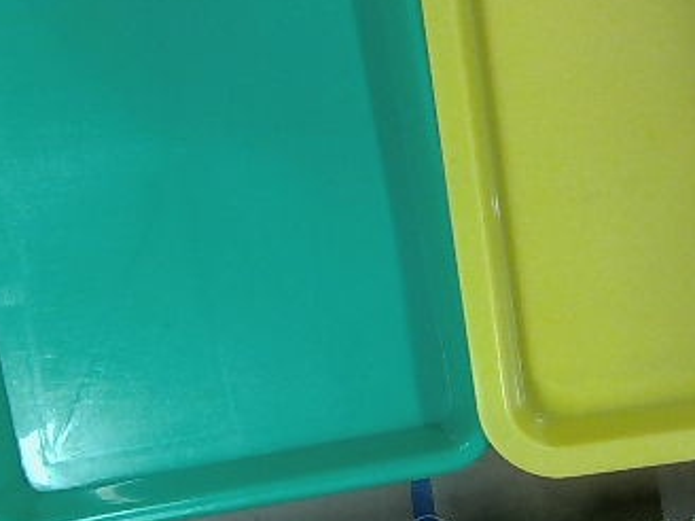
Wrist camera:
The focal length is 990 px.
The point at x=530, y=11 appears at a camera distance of 18.3 in.
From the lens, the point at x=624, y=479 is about 18.0 in away.
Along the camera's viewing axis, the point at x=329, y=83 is 18.4 in out.
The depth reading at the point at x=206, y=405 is 18.3 in.
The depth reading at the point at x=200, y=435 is 18.3 in.
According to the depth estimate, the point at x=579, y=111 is 18.2 in from the camera.
